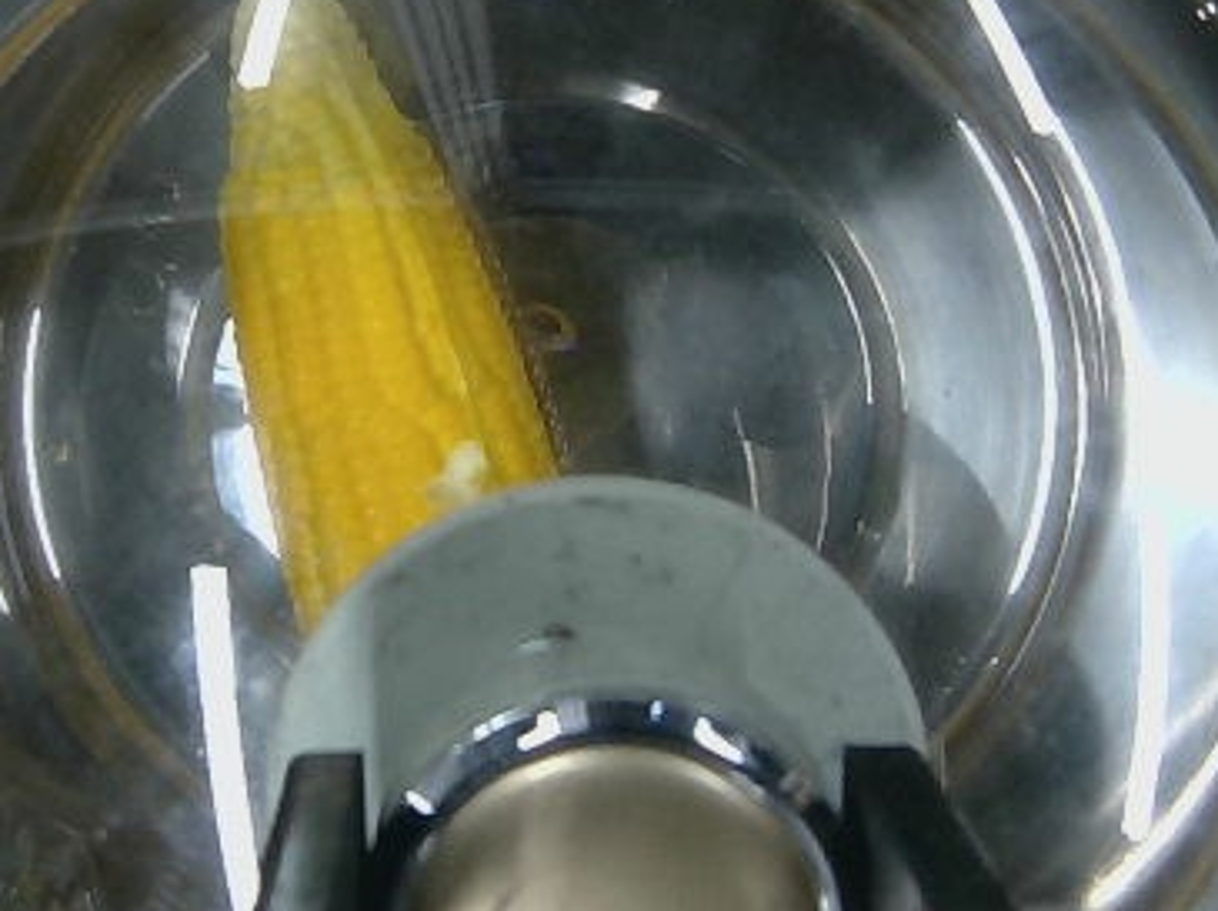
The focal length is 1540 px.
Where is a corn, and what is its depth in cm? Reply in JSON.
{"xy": [368, 338], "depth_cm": 23.9}
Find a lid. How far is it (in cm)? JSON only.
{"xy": [1086, 312], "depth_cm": 24.0}
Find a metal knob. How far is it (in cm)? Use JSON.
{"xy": [615, 892], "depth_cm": 13.8}
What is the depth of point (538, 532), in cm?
16.1
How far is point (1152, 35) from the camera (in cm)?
19.7
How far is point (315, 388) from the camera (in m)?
0.241
